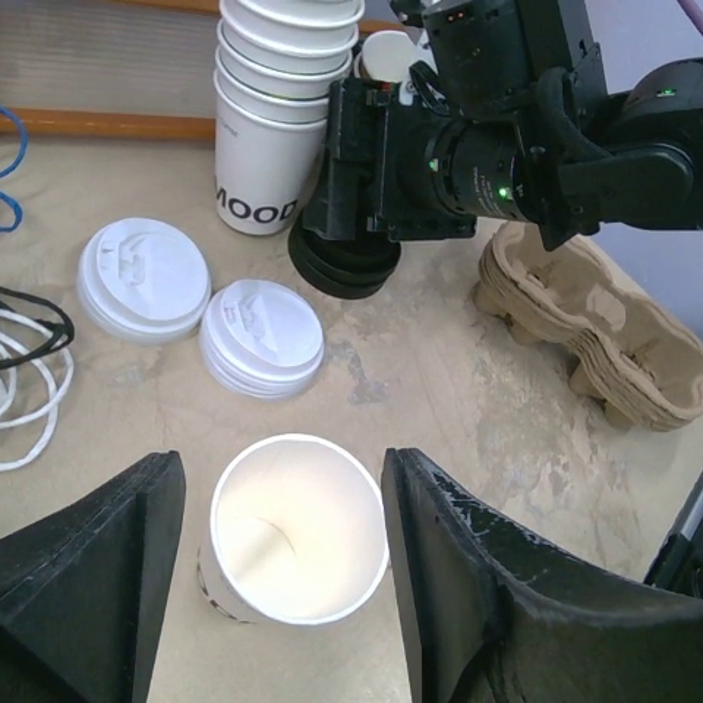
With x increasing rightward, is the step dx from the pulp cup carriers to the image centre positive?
no
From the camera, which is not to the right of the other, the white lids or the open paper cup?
the white lids
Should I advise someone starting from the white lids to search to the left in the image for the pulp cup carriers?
no
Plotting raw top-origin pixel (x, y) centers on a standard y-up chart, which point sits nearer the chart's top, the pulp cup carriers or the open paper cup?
the open paper cup
